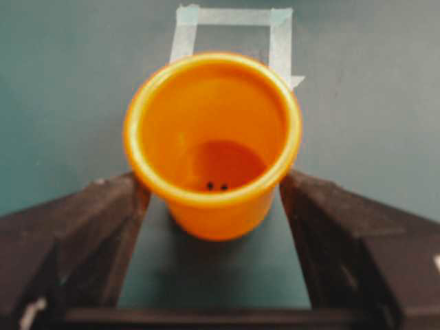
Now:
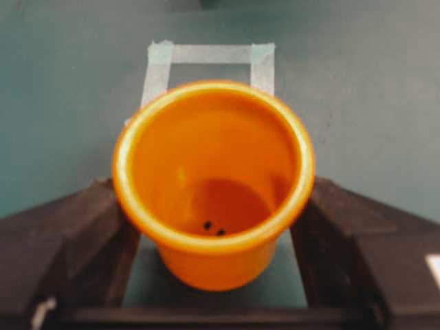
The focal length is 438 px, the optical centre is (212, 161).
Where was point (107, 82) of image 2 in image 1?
[139, 40]
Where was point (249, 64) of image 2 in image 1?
[268, 27]
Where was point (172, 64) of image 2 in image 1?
[198, 25]
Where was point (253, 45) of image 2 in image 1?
[273, 9]
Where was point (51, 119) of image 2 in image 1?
[89, 71]
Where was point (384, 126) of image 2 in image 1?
[390, 83]
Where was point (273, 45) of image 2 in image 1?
[291, 9]
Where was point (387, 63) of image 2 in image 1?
[395, 28]
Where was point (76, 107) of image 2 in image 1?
[112, 62]
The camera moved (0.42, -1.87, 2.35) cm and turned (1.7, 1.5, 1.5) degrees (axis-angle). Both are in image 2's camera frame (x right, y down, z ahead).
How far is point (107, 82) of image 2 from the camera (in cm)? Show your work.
Match in image 1: (139, 40)
Lens distortion: small
With the camera's turn undone = (139, 40) rotated by (-1.7, -1.5, -1.5) degrees = (125, 55)
Parallax in y = 55 − 82 = -27 px
Pixels from centre = 55 − 161 = -106 px
Depth = (focal length × move down − pixels from centre × move ahead) / parallax = (438 × (-1.87) − (-106) × 2.35) / (-27) = (-819.06 − (-249.1)) / (-27) = -569.96 / (-27) = 21.1 cm
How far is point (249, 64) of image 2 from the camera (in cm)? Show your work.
Match in image 1: (268, 27)
Lens distortion: small
With the camera's turn undone = (268, 27) rotated by (-1.7, -1.5, -1.5) degrees = (253, 40)
Parallax in y = 40 − 64 = -24 px
Pixels from centre = 40 − 161 = -121 px
Depth = (focal length × move down − pixels from centre × move ahead) / parallax = (438 × (-1.87) − (-121) × 2.35) / (-24) = (-819.06 − (-284.35)) / (-24) = -534.71 / (-24) = 22.3 cm
